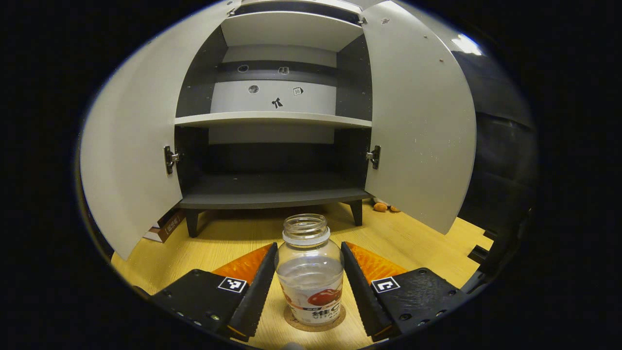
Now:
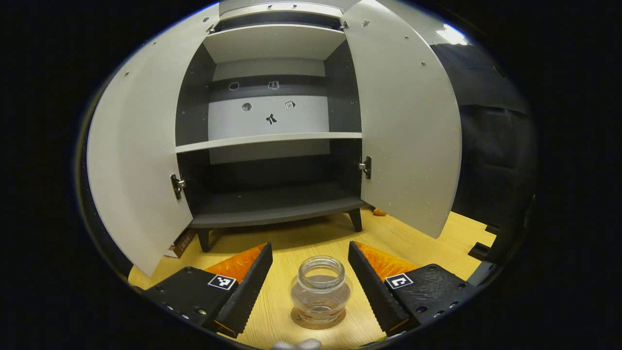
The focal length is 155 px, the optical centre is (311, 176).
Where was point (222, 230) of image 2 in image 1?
[213, 213]
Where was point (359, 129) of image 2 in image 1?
[369, 118]
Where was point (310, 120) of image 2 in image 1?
[316, 107]
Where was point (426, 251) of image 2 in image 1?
[427, 250]
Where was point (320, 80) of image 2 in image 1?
[331, 71]
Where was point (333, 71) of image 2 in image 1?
[345, 63]
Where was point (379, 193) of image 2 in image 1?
[385, 184]
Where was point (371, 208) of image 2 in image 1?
[371, 203]
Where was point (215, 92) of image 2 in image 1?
[223, 72]
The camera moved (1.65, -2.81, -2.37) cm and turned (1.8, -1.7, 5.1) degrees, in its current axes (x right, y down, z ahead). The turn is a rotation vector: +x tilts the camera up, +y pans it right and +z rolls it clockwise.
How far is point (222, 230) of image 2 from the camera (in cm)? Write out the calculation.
Match in image 1: (213, 213)
Lens distortion: too large to triangulate
Depth by eye ~ 43.8 cm
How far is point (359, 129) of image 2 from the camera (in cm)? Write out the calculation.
Match in image 1: (369, 118)
Lens distortion: too large to triangulate
Depth by eye ~ 37.6 cm
